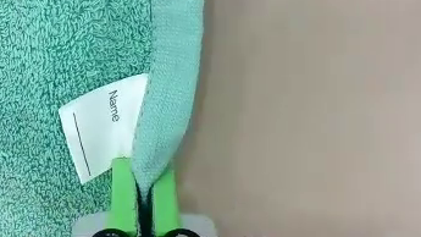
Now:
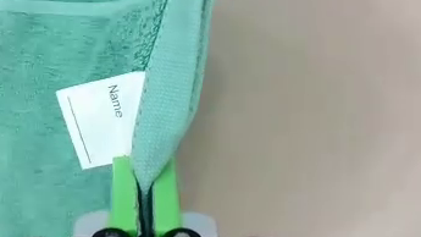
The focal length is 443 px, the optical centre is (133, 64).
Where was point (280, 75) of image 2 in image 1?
[407, 16]
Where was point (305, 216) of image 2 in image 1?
out of view
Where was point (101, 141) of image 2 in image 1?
moved
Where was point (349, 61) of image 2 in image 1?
out of view
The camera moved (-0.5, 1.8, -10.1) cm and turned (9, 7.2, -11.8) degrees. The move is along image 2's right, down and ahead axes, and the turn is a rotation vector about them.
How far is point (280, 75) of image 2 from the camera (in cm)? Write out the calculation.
In image 1: (407, 16)
Lens distortion: too large to triangulate
Depth by eye ≈ 25.3 cm
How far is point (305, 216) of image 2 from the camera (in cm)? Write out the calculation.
In image 1: out of view, so can't triangulate
Depth by eye ≈ 25.8 cm
